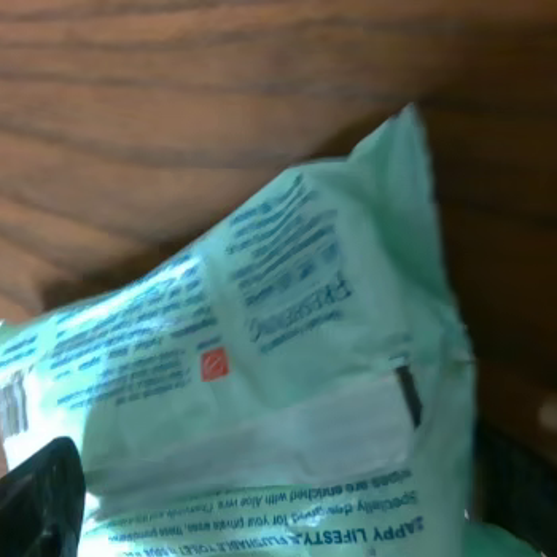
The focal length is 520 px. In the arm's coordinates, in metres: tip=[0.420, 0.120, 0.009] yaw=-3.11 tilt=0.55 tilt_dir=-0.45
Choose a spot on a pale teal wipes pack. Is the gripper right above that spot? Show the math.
Pale teal wipes pack: pixel (214, 379)
Spot straight below the gripper: (255, 473)
Offset right in the picture ≈ -0.002 m
Offset up in the picture ≈ 0.021 m
Picture right, in the arm's axes = (cos(yaw), sin(yaw)) = (cos(-3.11), sin(-3.11)) = (-1.000, -0.032)
Picture up, in the arm's axes = (-sin(yaw), cos(yaw)) = (0.032, -1.000)
Move = offset right × picture right + offset up × picture up = -0.002 × (-1.000, -0.032) + 0.021 × (0.032, -1.000) = (0.003, -0.021) m
Goal = tip + move = (0.420, 0.120) + (0.003, -0.021) = (0.423, 0.099) m
Distance to move = √(0.003² + (-0.021)²) = 0.021 m
Lined up (within 0.02 m)? 0.021 ≥ 0.02, so no
